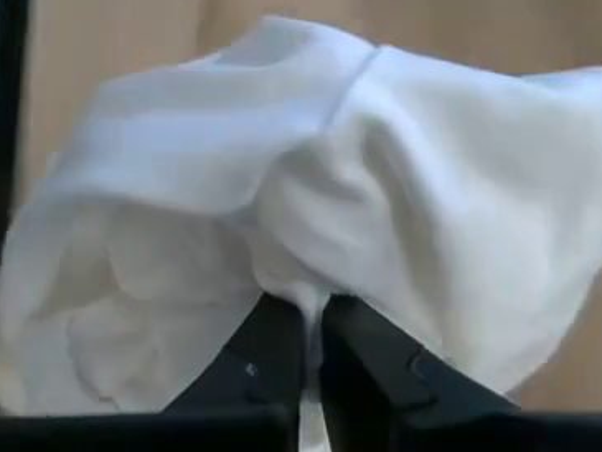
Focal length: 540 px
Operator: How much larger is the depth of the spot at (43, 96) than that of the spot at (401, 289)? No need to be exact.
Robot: Along the optical axis, the spot at (43, 96) is offset behind the spot at (401, 289) by 19 cm.
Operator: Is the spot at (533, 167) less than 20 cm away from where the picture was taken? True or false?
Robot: True.
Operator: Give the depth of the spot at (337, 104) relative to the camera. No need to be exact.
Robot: The picture puts the spot at (337, 104) at a depth of 11 cm.
